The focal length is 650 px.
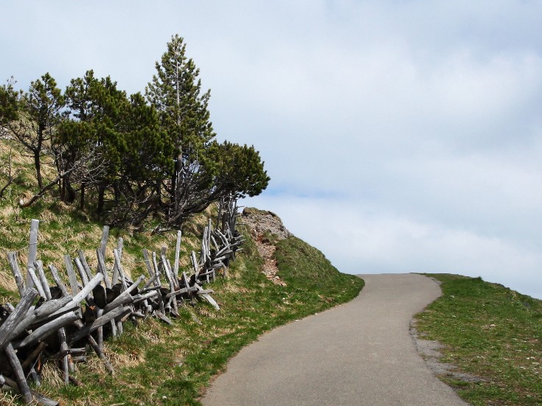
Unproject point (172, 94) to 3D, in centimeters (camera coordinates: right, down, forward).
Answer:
(-615, -637, 3893)

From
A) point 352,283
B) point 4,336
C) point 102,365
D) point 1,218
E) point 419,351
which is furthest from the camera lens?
point 352,283

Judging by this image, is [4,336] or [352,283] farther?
[352,283]

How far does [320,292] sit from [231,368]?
14.4 meters

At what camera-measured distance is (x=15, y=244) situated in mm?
15042

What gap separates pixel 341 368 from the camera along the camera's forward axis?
39.7ft

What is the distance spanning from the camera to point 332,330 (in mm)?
16959

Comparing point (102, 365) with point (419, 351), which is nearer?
point (102, 365)

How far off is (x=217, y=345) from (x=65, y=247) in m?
5.87

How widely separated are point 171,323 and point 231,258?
12892mm

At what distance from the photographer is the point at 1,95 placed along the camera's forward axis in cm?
2015

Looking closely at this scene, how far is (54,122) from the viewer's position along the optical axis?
2273 cm

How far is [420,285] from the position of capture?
32095mm

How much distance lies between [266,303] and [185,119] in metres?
18.4

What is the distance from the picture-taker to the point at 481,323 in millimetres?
18667

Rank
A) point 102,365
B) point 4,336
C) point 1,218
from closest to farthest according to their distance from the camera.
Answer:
point 4,336 < point 102,365 < point 1,218

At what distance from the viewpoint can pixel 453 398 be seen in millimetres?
10050

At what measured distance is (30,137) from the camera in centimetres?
2761

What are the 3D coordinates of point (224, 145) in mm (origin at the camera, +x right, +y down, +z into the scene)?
(-2506, -2729, 32273)

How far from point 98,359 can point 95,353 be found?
0.16m

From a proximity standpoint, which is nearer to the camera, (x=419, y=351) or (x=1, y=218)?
(x=419, y=351)

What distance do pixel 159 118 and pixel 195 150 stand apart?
11.7 feet

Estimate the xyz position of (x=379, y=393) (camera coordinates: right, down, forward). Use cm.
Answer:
(161, 300, 1021)
